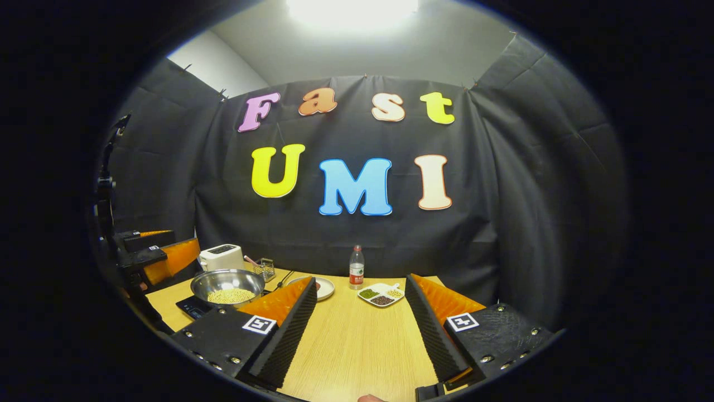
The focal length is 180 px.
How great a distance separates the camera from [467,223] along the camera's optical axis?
0.758 metres

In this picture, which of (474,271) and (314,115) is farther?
(314,115)

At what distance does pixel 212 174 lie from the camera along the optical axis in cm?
84.5

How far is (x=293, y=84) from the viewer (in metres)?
0.931

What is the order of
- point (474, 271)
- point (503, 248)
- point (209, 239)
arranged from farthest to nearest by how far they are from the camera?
point (209, 239)
point (474, 271)
point (503, 248)

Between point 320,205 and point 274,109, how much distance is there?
2.593ft

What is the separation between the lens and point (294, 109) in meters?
0.911

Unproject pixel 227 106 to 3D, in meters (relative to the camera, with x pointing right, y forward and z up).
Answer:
(-0.978, 0.870, 0.836)

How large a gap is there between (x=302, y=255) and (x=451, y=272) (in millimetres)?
773

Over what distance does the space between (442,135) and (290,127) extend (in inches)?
33.74

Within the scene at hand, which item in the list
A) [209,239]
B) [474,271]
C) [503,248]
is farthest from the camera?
[209,239]

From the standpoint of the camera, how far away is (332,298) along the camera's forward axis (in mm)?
605

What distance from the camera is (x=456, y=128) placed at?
81.1cm

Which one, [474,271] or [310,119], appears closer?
[474,271]

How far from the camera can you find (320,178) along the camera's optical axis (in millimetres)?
869

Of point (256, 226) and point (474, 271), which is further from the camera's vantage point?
point (256, 226)

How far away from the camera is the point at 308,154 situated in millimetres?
883

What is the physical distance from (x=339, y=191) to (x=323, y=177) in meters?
0.123

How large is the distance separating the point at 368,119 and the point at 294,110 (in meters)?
0.472

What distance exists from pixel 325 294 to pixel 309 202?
496 mm

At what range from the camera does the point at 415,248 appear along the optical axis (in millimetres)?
800

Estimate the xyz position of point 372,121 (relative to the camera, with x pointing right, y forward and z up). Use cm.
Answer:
(7.5, 86.3, 51.0)

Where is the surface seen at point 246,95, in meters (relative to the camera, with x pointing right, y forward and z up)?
(-0.846, 0.901, 0.942)
